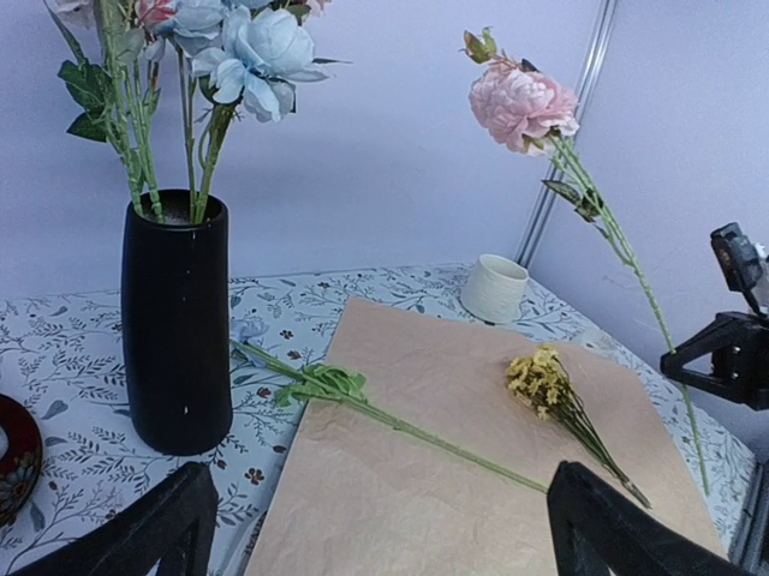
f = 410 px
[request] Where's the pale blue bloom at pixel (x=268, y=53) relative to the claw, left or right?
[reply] Pretty sure it's left.
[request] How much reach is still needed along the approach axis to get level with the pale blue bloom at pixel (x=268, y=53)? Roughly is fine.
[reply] About 17cm, forward only.
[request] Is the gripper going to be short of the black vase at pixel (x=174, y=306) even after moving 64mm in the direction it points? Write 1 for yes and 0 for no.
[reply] 1
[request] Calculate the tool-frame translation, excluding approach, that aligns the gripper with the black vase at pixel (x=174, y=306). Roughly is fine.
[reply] Move the gripper 13cm to the left and 3cm down.
